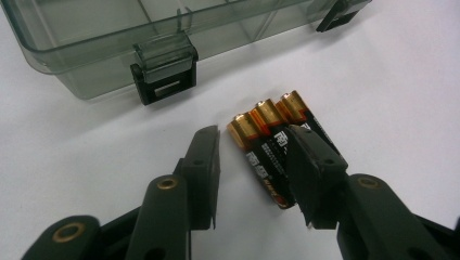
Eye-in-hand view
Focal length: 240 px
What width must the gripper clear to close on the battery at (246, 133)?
roughly 1.2 cm

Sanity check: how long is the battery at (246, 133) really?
About 4.9 cm.

